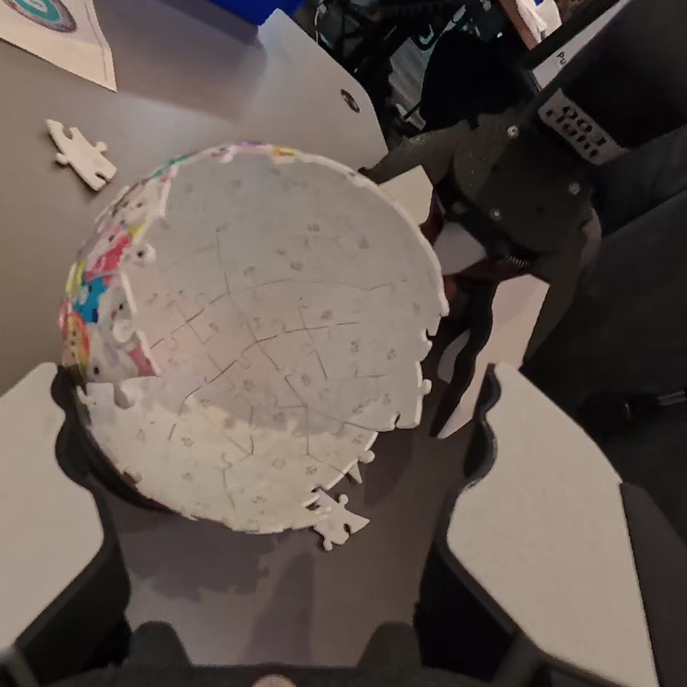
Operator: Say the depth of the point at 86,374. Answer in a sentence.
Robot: The distance from the camera to the point at 86,374 comes out to 4.3 inches.
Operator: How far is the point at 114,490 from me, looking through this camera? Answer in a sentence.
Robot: The range from the camera to the point at 114,490 is 6.3 inches.
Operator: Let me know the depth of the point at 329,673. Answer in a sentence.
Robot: From where the picture was taken, the point at 329,673 is about 1.9 inches away.
